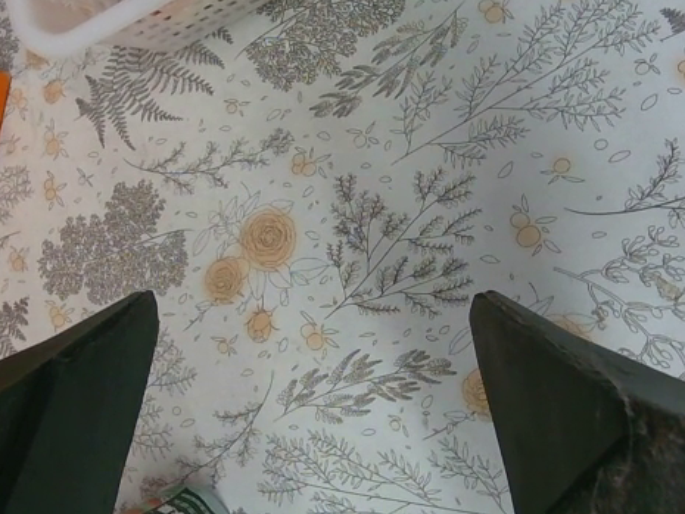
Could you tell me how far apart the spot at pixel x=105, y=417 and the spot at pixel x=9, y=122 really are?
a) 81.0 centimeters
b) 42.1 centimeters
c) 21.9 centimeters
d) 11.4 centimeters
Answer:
b
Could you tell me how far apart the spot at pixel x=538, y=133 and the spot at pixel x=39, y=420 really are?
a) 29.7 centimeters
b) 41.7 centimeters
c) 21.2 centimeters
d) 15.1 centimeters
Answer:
a
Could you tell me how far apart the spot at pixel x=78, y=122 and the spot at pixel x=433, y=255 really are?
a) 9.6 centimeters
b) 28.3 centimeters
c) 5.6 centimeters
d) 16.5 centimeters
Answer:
b
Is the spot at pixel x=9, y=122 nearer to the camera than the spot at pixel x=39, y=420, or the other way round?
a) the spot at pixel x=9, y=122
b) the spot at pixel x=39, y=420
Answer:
b
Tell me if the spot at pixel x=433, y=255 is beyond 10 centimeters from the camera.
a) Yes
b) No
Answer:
a
